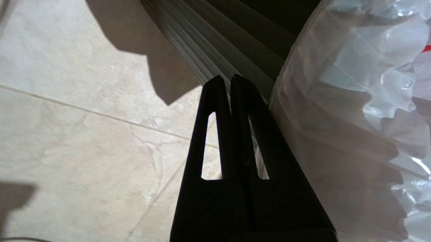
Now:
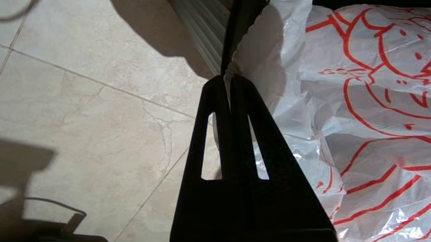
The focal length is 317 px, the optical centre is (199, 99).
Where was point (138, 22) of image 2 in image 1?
[124, 43]
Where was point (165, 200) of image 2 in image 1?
[155, 224]
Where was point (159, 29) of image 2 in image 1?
[147, 49]
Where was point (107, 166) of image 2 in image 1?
[93, 195]
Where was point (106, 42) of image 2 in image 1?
[89, 66]
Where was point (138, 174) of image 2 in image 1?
[126, 201]
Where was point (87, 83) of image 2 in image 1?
[69, 111]
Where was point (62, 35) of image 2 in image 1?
[39, 62]
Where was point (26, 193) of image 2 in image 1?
[3, 234]
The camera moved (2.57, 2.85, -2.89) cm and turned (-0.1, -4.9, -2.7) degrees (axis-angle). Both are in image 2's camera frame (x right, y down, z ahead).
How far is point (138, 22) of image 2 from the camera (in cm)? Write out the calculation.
Same point in image 1: (124, 43)
Lens distortion: small
With the camera's turn undone = (124, 43) rotated by (0.1, 4.9, 2.7) degrees = (155, 41)
Disparity in y = 41 − 22 = 19 px
Pixels from centre = 41 − 99 = -58 px
Depth = (focal length × move down − pixels from centre × move ahead) ÷ disparity = (317 × 2.85 − (-58) × (-2.89)) ÷ 19 = (903.45 − 167.62) ÷ 19 = 735.83 ÷ 19 = 38.7 cm
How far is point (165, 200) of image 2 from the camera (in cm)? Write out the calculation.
Same point in image 1: (155, 224)
Lens distortion: small
With the camera's turn undone = (155, 224) rotated by (0.1, 4.9, 2.7) degrees = (177, 221)
Disparity in y = 221 − 200 = 21 px
Pixels from centre = 221 − 99 = 122 px
Depth = (focal length × move down − pixels from centre × move ahead) ÷ disparity = (317 × 2.85 − 122 × (-2.89)) ÷ 21 = (903.45 − (-352.58)) ÷ 21 = 1256.03 ÷ 21 = 59.8 cm
